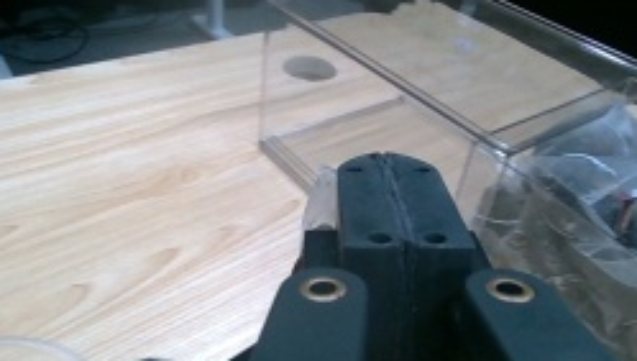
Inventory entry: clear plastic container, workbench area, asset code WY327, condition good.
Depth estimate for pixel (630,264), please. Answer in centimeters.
20.6 cm.

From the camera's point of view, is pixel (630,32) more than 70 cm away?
Yes.

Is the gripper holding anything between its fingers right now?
No, its dark fingers are closed together with nothing visibly held between them.

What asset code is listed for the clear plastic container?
WY327

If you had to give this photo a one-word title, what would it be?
Gripper

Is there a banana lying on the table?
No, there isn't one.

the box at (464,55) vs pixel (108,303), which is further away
The box at (464,55).

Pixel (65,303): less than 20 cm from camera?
No.

